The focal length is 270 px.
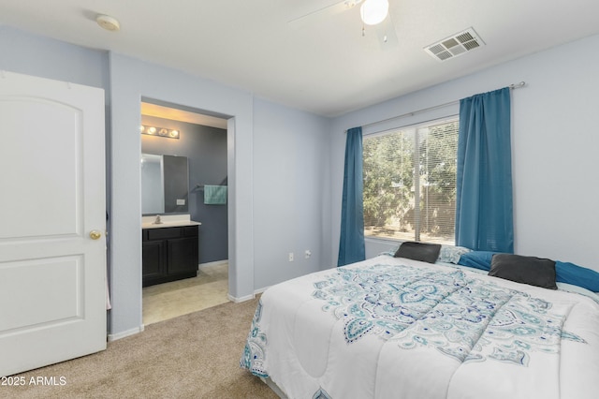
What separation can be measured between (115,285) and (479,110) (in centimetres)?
385

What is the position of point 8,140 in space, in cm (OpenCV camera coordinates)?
(-206, -42, 189)

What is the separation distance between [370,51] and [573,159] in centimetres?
192

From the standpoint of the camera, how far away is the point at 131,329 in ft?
8.09

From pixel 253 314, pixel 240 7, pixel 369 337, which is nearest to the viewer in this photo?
pixel 369 337

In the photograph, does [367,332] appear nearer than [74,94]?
Yes

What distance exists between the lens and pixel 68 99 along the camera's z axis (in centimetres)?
207

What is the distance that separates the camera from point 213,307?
3062 mm

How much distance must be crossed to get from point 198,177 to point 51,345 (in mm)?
3223

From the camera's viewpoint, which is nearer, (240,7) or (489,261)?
(240,7)

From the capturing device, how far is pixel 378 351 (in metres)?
1.16

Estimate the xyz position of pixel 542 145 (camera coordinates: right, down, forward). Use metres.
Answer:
(2.15, -0.48, 2.36)

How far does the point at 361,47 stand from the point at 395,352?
2289mm

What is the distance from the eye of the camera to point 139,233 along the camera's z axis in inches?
99.2

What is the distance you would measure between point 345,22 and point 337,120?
91.8 inches

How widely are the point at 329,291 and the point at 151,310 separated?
231 cm

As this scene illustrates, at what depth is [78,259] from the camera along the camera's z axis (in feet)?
6.89

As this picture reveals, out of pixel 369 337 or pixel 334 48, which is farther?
pixel 334 48

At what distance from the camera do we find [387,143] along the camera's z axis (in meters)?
3.62

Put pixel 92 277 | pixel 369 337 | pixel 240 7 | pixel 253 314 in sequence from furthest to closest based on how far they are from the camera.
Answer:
pixel 253 314 > pixel 92 277 > pixel 240 7 > pixel 369 337

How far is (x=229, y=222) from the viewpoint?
332cm

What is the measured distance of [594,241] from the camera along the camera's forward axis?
82.8 inches

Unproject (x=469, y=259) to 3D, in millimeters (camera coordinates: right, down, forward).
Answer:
(1578, 561, 2475)
